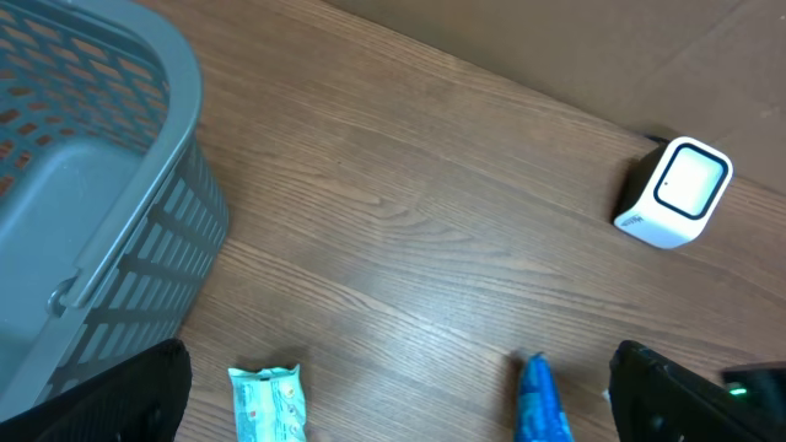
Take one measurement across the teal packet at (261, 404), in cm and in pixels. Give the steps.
Physical span ≈ 7.2 cm
Endpoints: (235, 406), (305, 403)
Span in the image = √((305 − 235)² + (406 − 403)²) = 70 px
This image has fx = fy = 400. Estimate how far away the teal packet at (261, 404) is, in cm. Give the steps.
Depth = focal length × physical span / span in the image = 400 × 7.2 / 70 = 41.1 cm
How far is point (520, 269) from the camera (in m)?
0.519
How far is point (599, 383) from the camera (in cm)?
9.0
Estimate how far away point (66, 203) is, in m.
0.462
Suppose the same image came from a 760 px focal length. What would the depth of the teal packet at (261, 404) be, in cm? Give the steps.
Depth = focal length × physical span / span in the image = 760 × 7.2 / 70 = 78.2 cm
